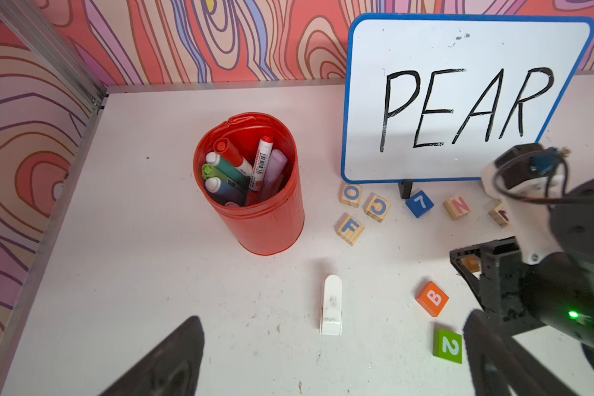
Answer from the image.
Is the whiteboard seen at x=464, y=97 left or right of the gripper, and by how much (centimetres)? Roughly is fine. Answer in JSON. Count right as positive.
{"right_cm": 19}
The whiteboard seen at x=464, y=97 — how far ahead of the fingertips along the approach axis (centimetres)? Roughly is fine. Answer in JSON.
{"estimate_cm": 29}
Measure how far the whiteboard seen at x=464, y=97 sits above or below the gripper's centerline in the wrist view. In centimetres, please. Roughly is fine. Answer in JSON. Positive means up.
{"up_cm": 4}
